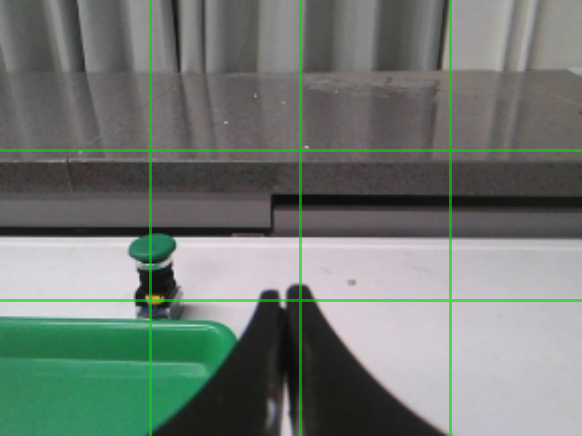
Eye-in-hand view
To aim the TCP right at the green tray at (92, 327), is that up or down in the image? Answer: down
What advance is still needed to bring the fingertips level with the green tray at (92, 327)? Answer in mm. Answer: 214
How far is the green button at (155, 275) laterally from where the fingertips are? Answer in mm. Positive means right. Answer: -107
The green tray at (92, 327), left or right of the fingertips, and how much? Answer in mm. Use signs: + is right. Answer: -152
